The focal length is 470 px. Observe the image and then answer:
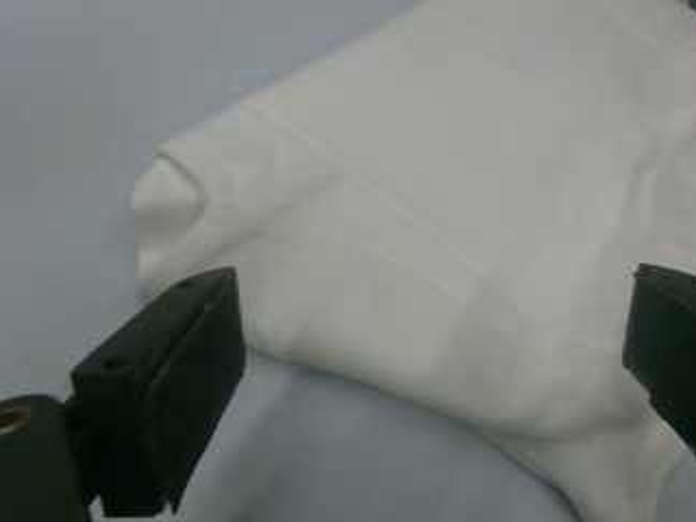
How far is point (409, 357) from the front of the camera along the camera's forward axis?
129 mm

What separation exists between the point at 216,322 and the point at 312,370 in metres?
0.052

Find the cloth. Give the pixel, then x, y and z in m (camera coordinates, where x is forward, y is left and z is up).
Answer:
(492,218), at (0.165, -0.052, 0.015)

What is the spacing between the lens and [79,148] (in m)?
0.177

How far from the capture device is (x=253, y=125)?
6.63 inches

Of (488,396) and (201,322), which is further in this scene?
(488,396)

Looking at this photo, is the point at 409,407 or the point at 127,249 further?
the point at 127,249

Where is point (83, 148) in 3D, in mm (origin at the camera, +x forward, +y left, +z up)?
(177, 94, 40)

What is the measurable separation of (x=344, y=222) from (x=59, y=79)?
0.442 feet

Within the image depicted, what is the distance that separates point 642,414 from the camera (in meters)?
0.125

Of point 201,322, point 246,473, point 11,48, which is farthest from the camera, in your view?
point 11,48

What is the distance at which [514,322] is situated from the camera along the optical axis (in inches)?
5.50

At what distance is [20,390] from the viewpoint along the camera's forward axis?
125mm

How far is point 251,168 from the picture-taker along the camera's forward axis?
15.6 cm

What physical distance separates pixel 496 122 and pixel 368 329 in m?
0.118

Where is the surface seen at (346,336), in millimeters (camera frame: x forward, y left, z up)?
(133, 0, -21)

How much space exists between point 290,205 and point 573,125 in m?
0.135

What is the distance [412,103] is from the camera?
7.79 inches
